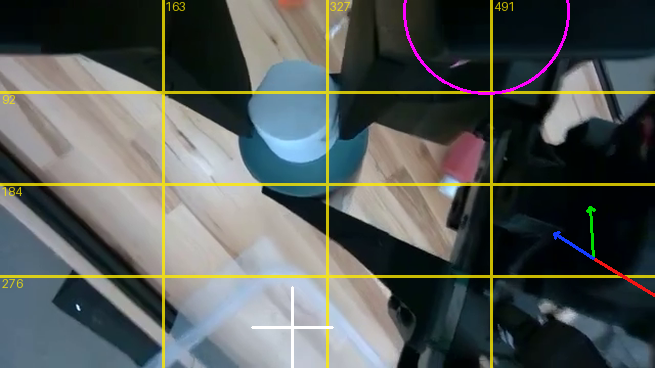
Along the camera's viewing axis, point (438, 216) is 521 mm out.
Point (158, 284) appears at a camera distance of 415 mm.
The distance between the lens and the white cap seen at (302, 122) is 97 mm.
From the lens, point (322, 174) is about 124 mm away.
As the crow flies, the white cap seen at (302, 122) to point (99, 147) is 368 mm.
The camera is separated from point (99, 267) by 380 mm.
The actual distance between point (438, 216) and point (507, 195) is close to 427 mm.
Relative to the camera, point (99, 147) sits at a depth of 369 mm.
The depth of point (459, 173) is 462 mm.
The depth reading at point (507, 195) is 112 mm.
